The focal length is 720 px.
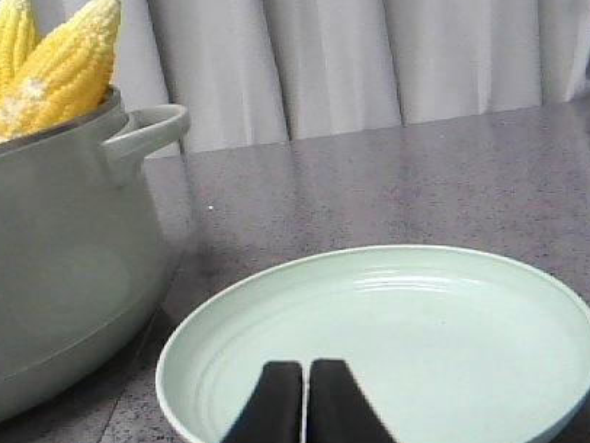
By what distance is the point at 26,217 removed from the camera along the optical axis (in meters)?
0.322

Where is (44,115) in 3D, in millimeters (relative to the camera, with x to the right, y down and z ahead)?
(-129, -55, 378)

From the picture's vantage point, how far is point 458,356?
1.119ft

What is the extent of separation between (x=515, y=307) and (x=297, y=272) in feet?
0.409

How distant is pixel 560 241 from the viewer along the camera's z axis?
46.4 centimetres

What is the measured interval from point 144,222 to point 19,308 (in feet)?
0.308

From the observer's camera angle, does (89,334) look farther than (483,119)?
No

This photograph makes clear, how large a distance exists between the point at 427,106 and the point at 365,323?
48.4 cm

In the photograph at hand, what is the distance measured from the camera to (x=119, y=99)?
399 mm

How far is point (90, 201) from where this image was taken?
1.149 feet

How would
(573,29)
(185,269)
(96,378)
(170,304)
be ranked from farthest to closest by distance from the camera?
(573,29) > (185,269) > (170,304) > (96,378)

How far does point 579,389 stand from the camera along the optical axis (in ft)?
0.891

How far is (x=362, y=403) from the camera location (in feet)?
0.327

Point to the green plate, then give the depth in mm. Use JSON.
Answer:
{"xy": [388, 343], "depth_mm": 363}

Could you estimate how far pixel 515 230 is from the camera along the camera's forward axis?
1.616 ft

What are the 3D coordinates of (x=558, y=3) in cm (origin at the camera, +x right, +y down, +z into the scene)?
(27.9, -23.1, 77.0)

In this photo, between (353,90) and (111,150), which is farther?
(353,90)
